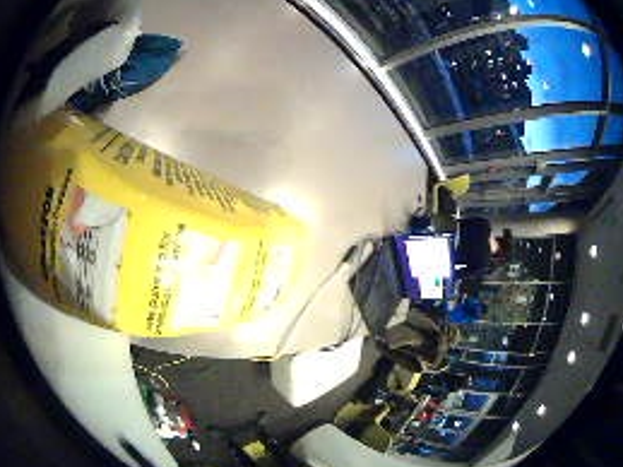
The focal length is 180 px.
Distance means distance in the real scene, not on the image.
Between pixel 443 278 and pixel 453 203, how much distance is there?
78.23 inches

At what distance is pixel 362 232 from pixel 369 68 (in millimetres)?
1906

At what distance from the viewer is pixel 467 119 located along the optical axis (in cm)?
164.3

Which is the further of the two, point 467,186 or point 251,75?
point 467,186

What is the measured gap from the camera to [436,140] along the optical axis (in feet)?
8.049

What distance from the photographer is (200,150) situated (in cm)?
27.0

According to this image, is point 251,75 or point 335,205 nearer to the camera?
point 251,75

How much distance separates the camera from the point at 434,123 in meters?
2.042

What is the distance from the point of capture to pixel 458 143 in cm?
234.1

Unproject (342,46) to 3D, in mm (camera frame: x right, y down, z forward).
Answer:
(284, -1743, 1137)

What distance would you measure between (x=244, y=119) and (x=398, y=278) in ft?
2.585

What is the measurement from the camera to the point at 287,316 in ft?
1.346

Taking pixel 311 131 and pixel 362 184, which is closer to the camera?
pixel 311 131

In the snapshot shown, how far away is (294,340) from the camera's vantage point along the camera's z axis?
0.425m

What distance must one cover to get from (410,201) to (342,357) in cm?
108.7

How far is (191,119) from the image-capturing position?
24.7 centimetres

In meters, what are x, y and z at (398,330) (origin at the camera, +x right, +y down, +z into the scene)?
(0.702, 0.845, 1.366)

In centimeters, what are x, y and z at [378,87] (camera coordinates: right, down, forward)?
(76.5, -161.3, 155.3)

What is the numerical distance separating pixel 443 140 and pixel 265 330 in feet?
11.891

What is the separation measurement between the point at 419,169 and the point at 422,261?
0.627 m

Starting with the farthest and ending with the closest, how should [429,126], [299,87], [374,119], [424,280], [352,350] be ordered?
[429,126] → [352,350] → [424,280] → [374,119] → [299,87]

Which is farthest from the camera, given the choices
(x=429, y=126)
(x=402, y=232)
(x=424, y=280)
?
(x=429, y=126)

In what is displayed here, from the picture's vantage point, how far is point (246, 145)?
322 mm
